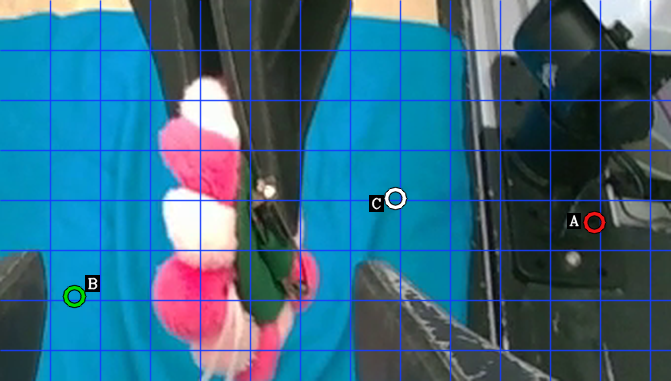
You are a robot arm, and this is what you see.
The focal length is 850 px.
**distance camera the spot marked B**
Somewhere near 50.4 centimetres.

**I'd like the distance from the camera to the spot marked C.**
Approximately 58.7 centimetres.

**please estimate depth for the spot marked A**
Approximately 59.6 centimetres.

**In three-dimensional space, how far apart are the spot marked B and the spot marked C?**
roughly 22.2 centimetres

